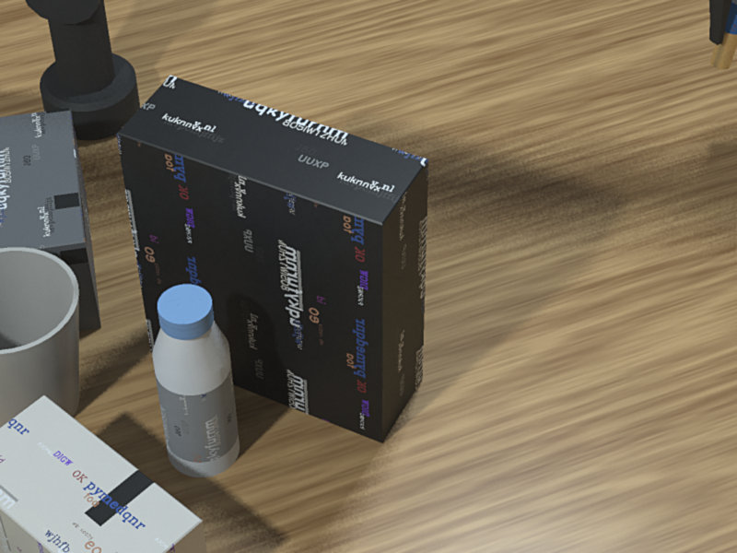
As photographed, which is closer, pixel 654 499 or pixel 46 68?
pixel 654 499

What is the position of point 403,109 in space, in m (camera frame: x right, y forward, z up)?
(0.026, 1.189, 0.125)

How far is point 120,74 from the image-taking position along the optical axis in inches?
45.83

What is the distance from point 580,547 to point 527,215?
0.28 meters

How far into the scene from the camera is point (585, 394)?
1.00 meters

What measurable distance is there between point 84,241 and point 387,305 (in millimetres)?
211

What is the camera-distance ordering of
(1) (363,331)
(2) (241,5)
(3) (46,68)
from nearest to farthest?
(1) (363,331) < (3) (46,68) < (2) (241,5)

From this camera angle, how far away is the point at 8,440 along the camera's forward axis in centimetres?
87.5

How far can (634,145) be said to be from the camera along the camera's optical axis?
1159mm

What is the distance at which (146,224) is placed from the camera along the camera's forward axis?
93.2 cm

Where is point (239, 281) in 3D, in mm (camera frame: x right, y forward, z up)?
(-75, 927, -3)

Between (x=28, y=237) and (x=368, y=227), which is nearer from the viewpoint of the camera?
(x=368, y=227)

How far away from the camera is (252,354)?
97.1 cm

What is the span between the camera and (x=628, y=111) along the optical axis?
3.890 feet

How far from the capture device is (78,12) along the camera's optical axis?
1.08 m

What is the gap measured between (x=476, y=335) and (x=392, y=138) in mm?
200

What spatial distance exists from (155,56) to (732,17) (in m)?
0.44

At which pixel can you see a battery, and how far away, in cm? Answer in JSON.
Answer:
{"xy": [728, 43], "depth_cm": 109.3}
